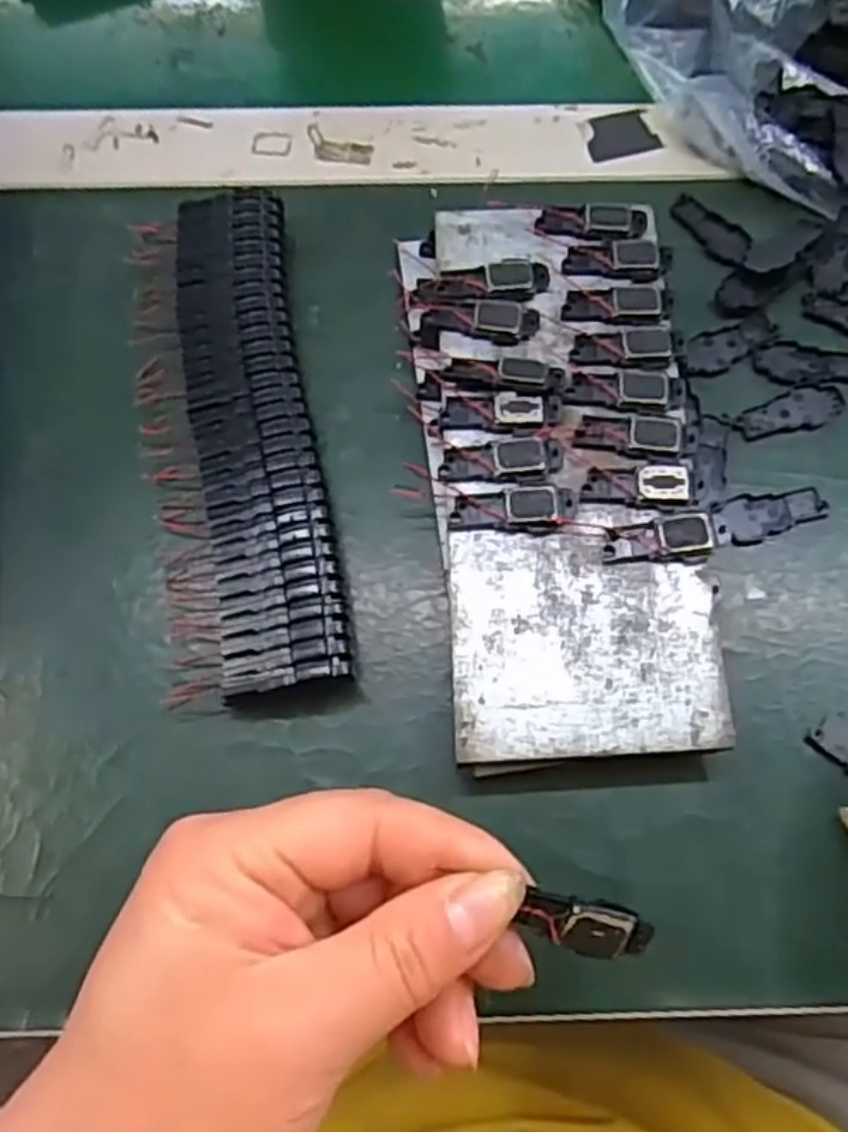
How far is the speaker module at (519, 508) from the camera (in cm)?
27.1
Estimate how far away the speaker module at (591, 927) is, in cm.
20.3
